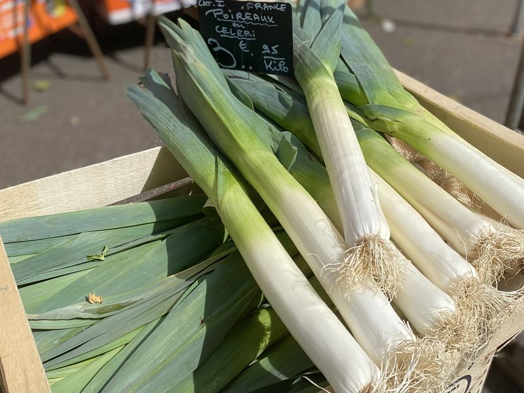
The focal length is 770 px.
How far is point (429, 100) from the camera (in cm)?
172.0
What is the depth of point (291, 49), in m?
1.662
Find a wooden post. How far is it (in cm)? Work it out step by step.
Pixel: (149, 37)
Endpoints: (146, 69), (152, 5)
Size in the image = √((152 − 146)² + (69 − 5)²) = 64 px
Actual size ≈ 25.0 cm
Depth = focal length × actual size / size in the image = 770 × 25.0 / 64 = 300.8 cm
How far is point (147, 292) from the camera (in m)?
1.505
